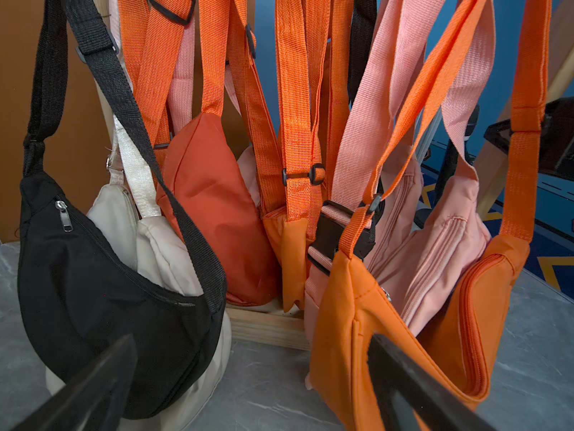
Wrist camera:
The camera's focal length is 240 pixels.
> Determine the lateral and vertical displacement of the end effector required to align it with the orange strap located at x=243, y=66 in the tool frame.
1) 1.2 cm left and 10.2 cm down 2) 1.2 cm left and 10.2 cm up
2)
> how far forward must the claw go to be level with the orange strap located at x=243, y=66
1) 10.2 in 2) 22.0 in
1)
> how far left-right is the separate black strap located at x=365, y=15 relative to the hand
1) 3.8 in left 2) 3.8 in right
2)
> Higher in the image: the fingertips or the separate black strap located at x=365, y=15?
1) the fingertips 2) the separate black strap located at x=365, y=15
2)
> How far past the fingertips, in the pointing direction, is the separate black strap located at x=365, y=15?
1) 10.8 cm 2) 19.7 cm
2)
